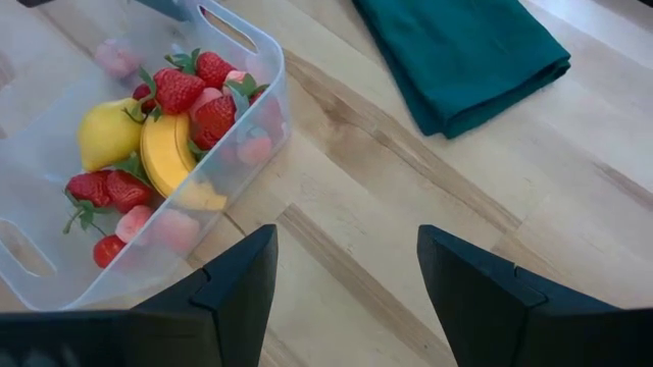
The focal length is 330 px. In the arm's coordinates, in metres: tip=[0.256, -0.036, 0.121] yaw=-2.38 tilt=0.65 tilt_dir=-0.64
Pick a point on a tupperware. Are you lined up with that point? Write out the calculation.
Tupperware: at (61, 267)
Where the gripper would land if it went straight down: (365, 261)
Offset right in the image ~ -0.235 m
Offset up in the image ~ -0.005 m
Image right, in the arm's axes = (cos(yaw), sin(yaw)) = (cos(-2.38), sin(-2.38)) = (-0.724, -0.690)
Image up, in the arm's axes = (-sin(yaw), cos(yaw)) = (0.690, -0.724)
Move = offset right * image right + offset up * image up = -0.235 * (-0.724, -0.690) + (-0.005) * (0.690, -0.724) = (0.167, 0.166) m
New position = tip + move = (0.256, -0.036) + (0.167, 0.166) = (0.423, 0.130) m
Distance to move = sqrt(0.167**2 + 0.166**2) = 0.235 m
Lined up (within 0.02 m)? 0.235 >= 0.02, so no
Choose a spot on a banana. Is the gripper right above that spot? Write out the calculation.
Banana: at (168, 153)
Where the gripper would land if it went straight down: (365, 261)
Offset right in the image ~ -0.135 m
Offset up in the image ~ 0.074 m
Image right, in the arm's axes = (cos(yaw), sin(yaw)) = (cos(-2.38), sin(-2.38)) = (-0.724, -0.690)
Image up, in the arm's axes = (-sin(yaw), cos(yaw)) = (0.690, -0.724)
Move = offset right * image right + offset up * image up = -0.135 * (-0.724, -0.690) + 0.074 * (0.690, -0.724) = (0.149, 0.040) m
New position = tip + move = (0.256, -0.036) + (0.149, 0.040) = (0.405, 0.004) m
Distance to move = sqrt(0.149**2 + 0.040**2) = 0.154 m
Lined up (within 0.02 m)? 0.154 >= 0.02, so no
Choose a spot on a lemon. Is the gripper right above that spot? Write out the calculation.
Lemon: at (107, 134)
Where the gripper would land if it went straight down: (365, 261)
Offset right in the image ~ -0.184 m
Offset up in the image ~ 0.090 m
Image right, in the arm's axes = (cos(yaw), sin(yaw)) = (cos(-2.38), sin(-2.38)) = (-0.724, -0.690)
Image up, in the arm's axes = (-sin(yaw), cos(yaw)) = (0.690, -0.724)
Move = offset right * image right + offset up * image up = -0.184 * (-0.724, -0.690) + 0.090 * (0.690, -0.724) = (0.195, 0.062) m
New position = tip + move = (0.256, -0.036) + (0.195, 0.062) = (0.451, 0.026) m
Distance to move = sqrt(0.195**2 + 0.062**2) = 0.205 m
Lined up (within 0.02 m)? 0.205 >= 0.02, so no
